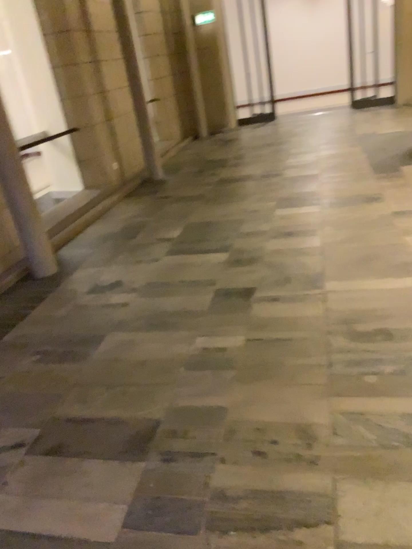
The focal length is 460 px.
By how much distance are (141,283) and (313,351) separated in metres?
1.59

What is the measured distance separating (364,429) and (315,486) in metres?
0.36

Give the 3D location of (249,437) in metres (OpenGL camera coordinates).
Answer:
(0.19, -0.72, -1.96)

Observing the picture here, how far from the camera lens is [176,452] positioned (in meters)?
1.95

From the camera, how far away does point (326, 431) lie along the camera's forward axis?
1923 mm

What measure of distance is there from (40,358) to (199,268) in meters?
1.40

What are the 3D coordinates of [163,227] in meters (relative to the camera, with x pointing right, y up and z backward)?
(-0.43, 0.43, -4.74)

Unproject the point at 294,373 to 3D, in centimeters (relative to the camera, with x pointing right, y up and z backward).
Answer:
(45, -52, -230)

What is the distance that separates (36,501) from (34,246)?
2.49 m

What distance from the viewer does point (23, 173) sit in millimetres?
3854

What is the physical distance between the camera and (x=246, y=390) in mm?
2240

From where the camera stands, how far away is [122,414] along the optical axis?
222 cm

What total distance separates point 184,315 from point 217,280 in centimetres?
50

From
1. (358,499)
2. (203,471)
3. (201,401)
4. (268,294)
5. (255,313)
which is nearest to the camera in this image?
(358,499)

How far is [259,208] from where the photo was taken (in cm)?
486

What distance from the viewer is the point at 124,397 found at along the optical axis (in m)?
2.34

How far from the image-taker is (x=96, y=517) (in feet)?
5.63

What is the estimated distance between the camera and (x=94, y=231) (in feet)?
16.3

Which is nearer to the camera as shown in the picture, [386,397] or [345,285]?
[386,397]

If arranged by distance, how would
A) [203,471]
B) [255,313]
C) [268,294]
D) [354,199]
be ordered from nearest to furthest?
[203,471] → [255,313] → [268,294] → [354,199]

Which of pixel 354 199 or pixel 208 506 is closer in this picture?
pixel 208 506

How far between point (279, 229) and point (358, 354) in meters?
2.00

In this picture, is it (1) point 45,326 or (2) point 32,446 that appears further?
(1) point 45,326
